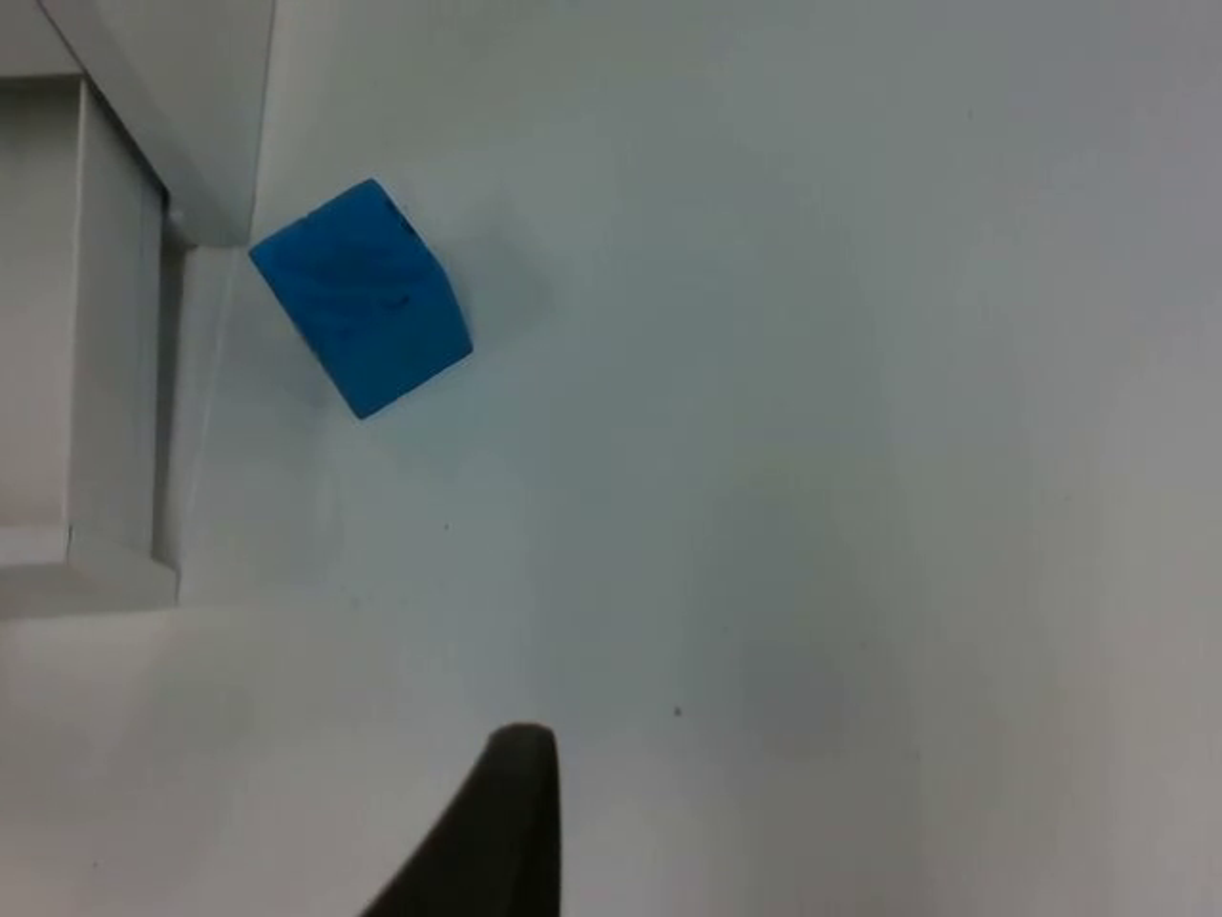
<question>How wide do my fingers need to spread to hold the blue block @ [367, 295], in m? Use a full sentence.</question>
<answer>The blue block @ [367, 295] has a width of 0.048 m.</answer>
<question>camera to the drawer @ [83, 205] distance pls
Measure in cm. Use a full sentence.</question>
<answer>The depth of the drawer @ [83, 205] is 35.8 cm.</answer>
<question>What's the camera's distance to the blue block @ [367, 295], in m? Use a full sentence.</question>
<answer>Looking through the camera, the blue block @ [367, 295] is about 0.378 m away.</answer>
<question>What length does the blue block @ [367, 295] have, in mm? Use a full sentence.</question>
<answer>The longest visible dimension of the blue block @ [367, 295] is 68 mm.</answer>
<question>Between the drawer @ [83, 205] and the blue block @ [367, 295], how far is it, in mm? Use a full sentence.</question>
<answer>The 3D distance between the blue block @ [367, 295] and the drawer @ [83, 205] comes to 88 mm.</answer>
